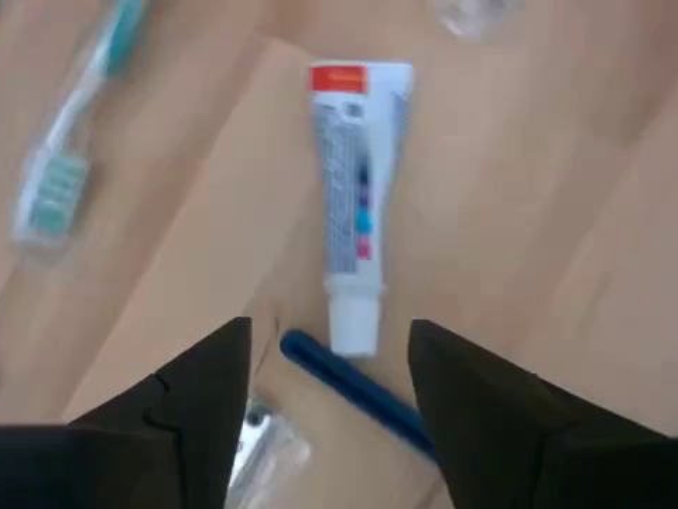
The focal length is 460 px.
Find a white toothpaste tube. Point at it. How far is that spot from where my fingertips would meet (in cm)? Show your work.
Where the fingertips would meet: at (341, 335), depth ~ 10.9 cm
White toothpaste tube: at (360, 89), depth ~ 15.8 cm
Ahead = object depth - fingertip depth = 15.8 - 10.9 = 4.9 cm
Right of the fingertips ~ 1.2 cm
Down from the fingertips ~ -7.6 cm
Straight-line distance = sqrt(ahead**2 + right**2 + down**2) = sqrt(4.9**2 + 1.2**2 + (-7.6)**2) = 9.1 cm
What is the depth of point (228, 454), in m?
0.085
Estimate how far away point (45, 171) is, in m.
0.170
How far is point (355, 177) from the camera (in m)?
0.151
